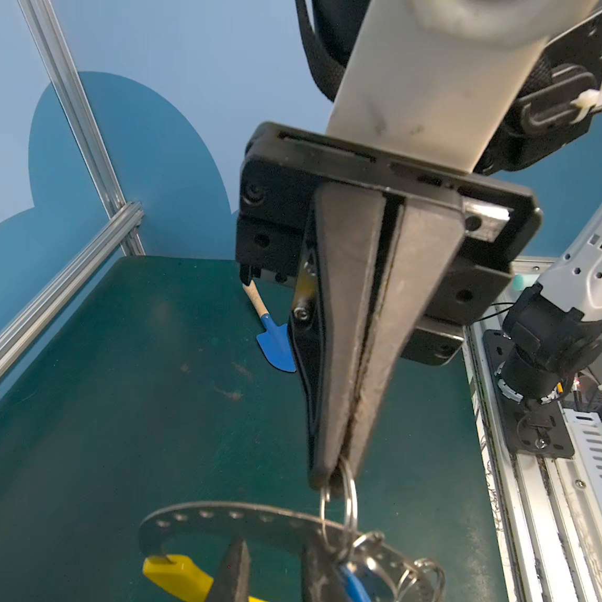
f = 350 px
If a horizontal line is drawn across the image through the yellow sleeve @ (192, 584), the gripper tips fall above it.
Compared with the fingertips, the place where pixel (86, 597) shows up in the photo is lower.
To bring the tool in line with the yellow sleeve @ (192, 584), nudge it left.
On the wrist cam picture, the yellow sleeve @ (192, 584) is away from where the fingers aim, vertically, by 21mm down.
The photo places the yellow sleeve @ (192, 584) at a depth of 105mm.
